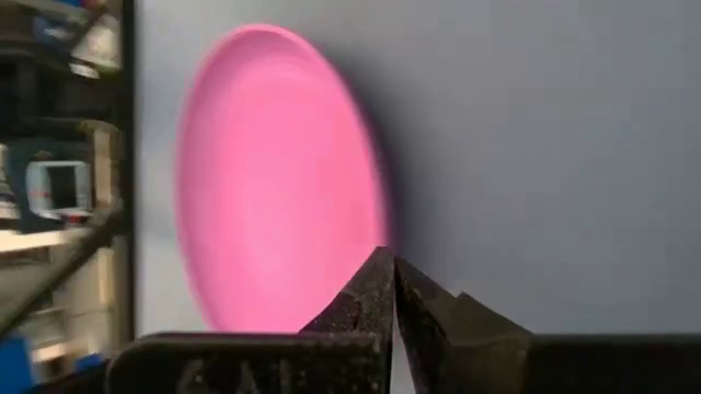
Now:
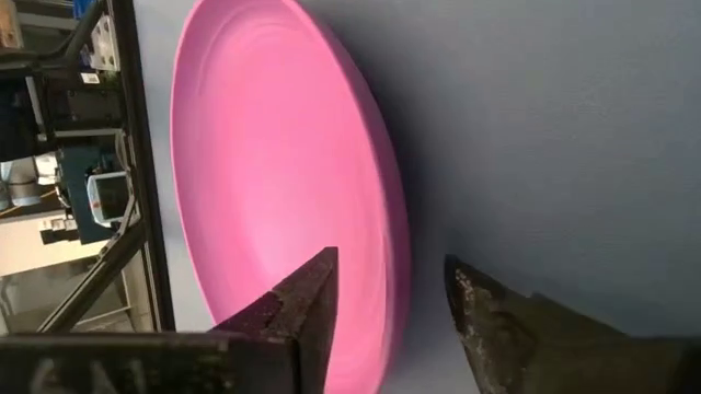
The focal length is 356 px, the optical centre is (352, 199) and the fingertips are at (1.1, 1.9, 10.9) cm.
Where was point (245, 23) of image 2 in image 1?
[265, 60]
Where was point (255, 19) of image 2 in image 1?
[275, 57]
